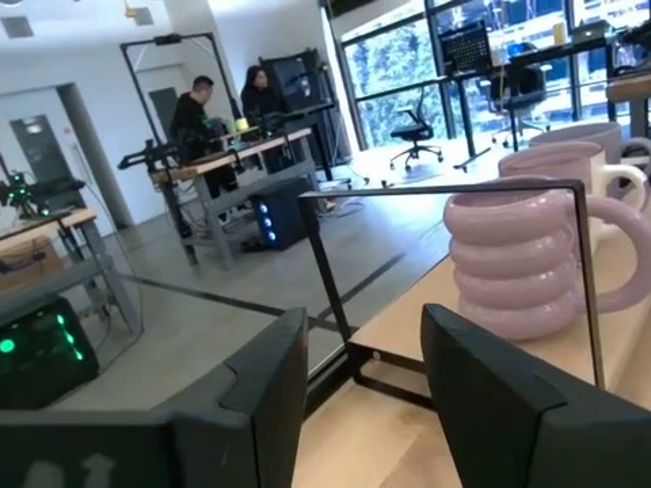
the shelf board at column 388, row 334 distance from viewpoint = 37.9 cm
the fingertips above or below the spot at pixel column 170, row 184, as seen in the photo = below
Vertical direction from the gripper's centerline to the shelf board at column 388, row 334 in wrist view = down
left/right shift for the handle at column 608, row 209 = right: 16.7 cm
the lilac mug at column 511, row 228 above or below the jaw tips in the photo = above
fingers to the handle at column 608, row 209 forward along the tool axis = 16.7 cm
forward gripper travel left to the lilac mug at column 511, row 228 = 17.6 cm
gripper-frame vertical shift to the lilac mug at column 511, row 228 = down: 2.9 cm
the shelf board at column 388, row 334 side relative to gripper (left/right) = right
